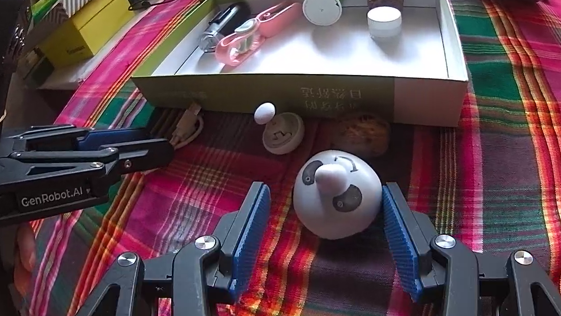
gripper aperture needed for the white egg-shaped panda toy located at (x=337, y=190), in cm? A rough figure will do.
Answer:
4cm
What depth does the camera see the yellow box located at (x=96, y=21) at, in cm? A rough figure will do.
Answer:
36cm
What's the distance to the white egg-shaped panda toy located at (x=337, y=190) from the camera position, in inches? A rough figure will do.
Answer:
4in
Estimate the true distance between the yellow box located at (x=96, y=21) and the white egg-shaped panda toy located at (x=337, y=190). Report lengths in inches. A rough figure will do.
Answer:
21in
